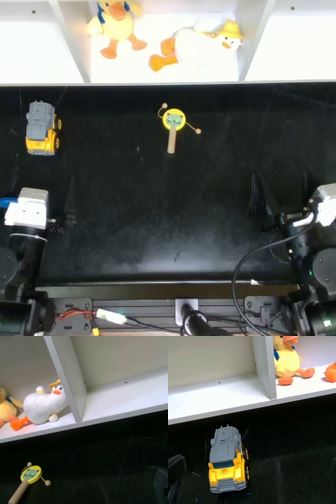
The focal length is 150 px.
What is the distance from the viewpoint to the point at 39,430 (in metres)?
0.34

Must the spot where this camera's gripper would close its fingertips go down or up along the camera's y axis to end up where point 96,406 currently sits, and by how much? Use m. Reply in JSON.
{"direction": "up", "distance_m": 0.062}

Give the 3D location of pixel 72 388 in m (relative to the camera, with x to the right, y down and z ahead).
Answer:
(-0.024, -0.062, 0.306)

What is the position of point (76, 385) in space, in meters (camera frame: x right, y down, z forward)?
(-0.017, -0.078, 0.348)

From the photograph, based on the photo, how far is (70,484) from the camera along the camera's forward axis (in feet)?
0.99

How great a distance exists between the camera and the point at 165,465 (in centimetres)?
28.5

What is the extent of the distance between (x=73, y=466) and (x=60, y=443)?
0.352 ft

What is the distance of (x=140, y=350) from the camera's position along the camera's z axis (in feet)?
1.45

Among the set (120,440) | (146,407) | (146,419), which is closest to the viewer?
(146,407)

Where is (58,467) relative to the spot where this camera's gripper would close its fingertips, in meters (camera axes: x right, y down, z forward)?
(-0.049, 0.080, 0.254)

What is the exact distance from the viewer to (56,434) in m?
0.48

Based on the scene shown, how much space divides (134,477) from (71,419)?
0.541ft

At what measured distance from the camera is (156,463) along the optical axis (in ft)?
0.96

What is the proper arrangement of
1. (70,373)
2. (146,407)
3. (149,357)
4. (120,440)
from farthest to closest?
(149,357) > (120,440) > (70,373) > (146,407)

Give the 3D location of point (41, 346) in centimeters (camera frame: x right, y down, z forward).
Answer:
(-11.9, -20.6, 41.5)

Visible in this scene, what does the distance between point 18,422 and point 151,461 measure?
0.31 meters

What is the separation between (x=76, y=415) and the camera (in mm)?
315

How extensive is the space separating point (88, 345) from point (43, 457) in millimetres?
336

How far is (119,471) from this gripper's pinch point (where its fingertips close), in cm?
22.5

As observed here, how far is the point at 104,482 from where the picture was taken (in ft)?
0.94

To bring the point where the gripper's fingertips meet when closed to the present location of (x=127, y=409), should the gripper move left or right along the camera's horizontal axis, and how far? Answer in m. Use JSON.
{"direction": "right", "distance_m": 0.095}

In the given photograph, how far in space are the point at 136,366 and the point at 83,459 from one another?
31.1cm

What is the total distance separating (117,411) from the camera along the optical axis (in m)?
0.31

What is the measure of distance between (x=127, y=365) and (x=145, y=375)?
57 millimetres

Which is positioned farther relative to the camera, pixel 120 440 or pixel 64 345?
pixel 120 440

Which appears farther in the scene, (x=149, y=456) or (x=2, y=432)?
(x=2, y=432)

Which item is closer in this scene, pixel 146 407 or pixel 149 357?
pixel 146 407
